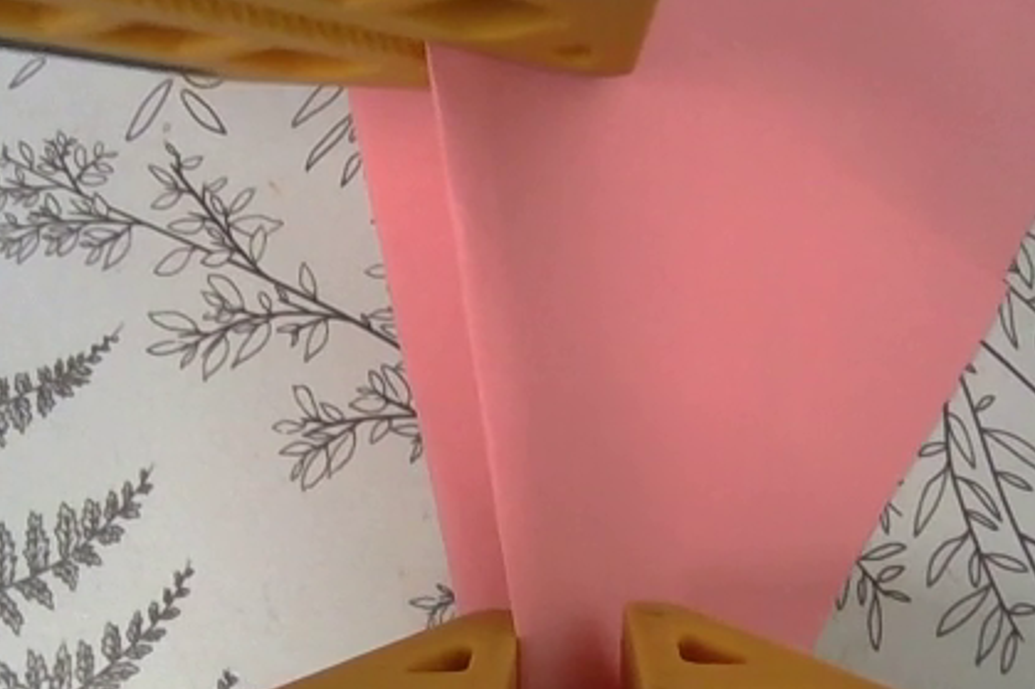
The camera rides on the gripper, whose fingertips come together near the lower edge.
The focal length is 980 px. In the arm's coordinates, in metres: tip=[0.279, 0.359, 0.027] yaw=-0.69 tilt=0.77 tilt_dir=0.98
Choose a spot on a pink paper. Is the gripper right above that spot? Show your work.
Pink paper: pixel (739, 248)
Spot straight below the gripper: (578, 654)
Offset right in the picture ≈ 0.018 m
Offset up in the picture ≈ 0.042 m
Picture right, in the arm's axes = (cos(yaw), sin(yaw)) = (cos(-0.69), sin(-0.69)) = (0.771, -0.637)
Picture up, in the arm's axes = (-sin(yaw), cos(yaw)) = (0.637, 0.771)
Move = offset right × picture right + offset up × picture up = 0.018 × (0.771, -0.637) + 0.042 × (0.637, 0.771) = (0.041, 0.021) m
Target = tip + move = (0.279, 0.359) + (0.041, 0.021) = (0.320, 0.380) m
Length of the move = √(0.041² + 0.021²) = 0.046 m
Lined up (within 0.02 m)? 0.046 ≥ 0.02, so no
